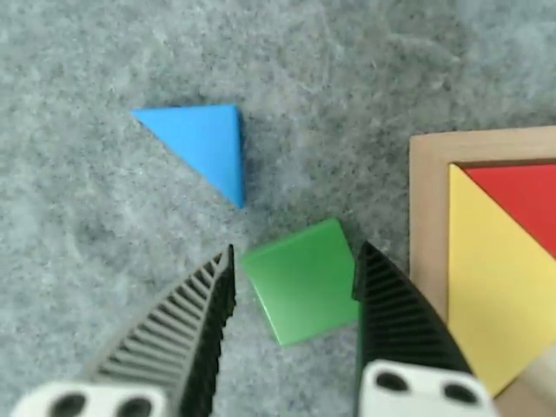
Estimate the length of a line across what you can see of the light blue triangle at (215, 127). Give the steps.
Actual span ≈ 2.2 cm
Endpoints: (186, 161), (235, 105)
Span in pixels = sqrt((235 - 186)^2 + (161 - 105)^2) = 74 px
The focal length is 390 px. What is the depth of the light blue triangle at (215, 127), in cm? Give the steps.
Distance = focal length * actual span / span in pixels = 390 * 2.2 / 74 = 11.6 cm
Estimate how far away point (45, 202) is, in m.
0.129
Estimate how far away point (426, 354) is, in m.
0.083
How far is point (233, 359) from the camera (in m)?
0.140
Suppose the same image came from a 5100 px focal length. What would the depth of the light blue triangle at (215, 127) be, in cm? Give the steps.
Distance = focal length * actual span / span in pixels = 5100 * 2.2 / 74 = 151.6 cm
